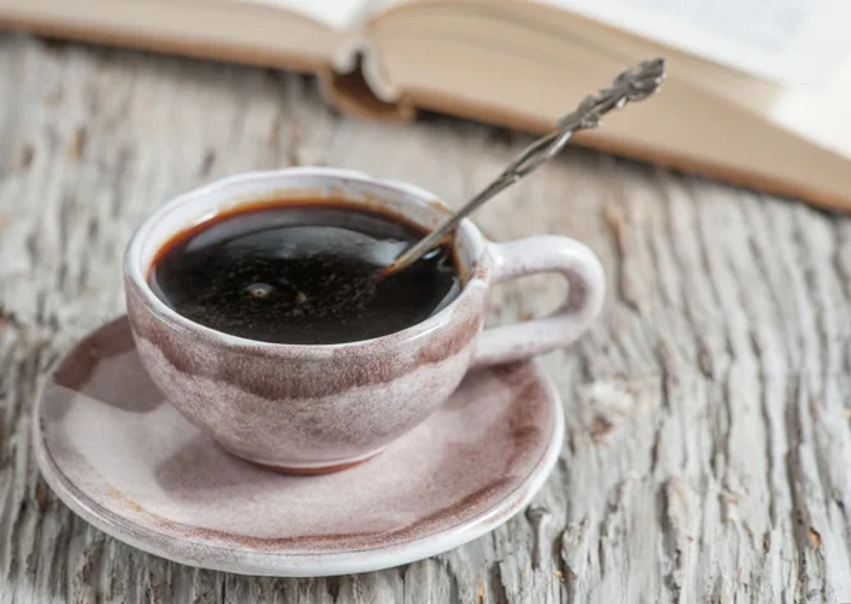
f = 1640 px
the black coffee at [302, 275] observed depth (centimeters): 42
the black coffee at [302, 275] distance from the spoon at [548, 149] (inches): 3
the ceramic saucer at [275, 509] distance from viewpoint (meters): 0.40
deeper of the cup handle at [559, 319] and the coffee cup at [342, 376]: cup handle
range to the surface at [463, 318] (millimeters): 401
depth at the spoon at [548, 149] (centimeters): 41
